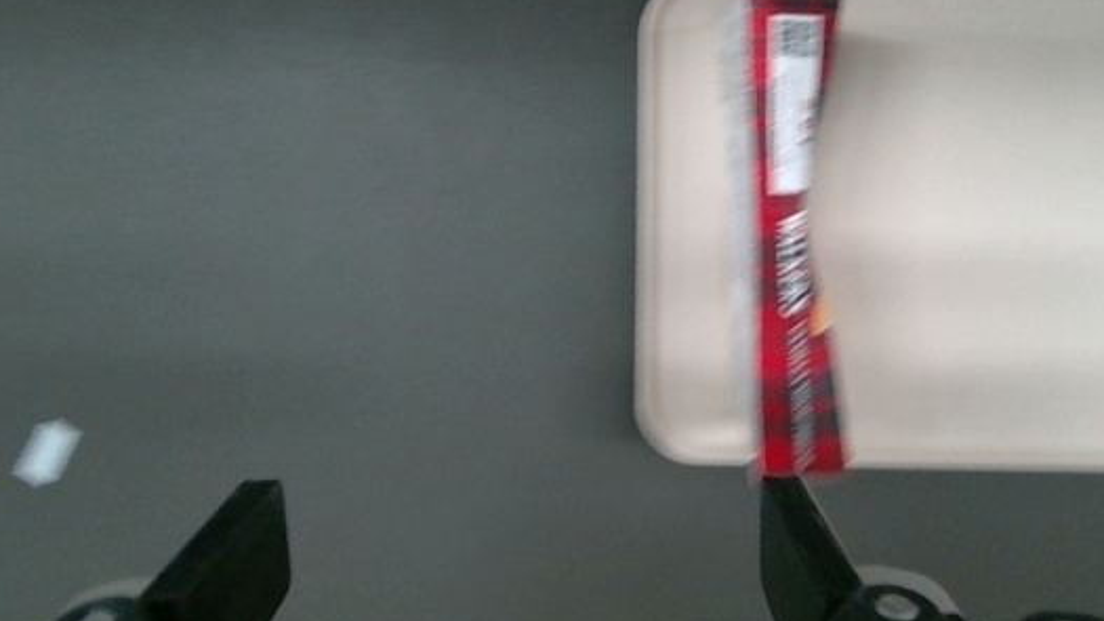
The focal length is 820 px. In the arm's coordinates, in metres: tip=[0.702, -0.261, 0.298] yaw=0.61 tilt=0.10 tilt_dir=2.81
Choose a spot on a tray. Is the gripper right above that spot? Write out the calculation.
Tray: pixel (1027, 194)
Going straight down, the gripper lands at: (583, 270)
Gap right in the picture ≈ 0.237 m
Gap up in the picture ≈ 0.038 m
Picture right, in the arm's axes = (cos(yaw), sin(yaw)) = (cos(0.61), sin(0.61)) = (0.820, 0.573)
Picture up, in the arm's axes = (-sin(yaw), cos(yaw)) = (-0.573, 0.820)
Move = gap right × picture right + gap up × picture up = 0.237 × (0.820, 0.573) + 0.038 × (-0.573, 0.820) = (0.173, 0.167) m
Goal = tip + move = (0.702, -0.261) + (0.173, 0.167) = (0.875, -0.094) m
Distance to move = √(0.173² + 0.167²) = 0.240 m
Lined up (within 0.02 m)? 0.240 ≥ 0.02, so no
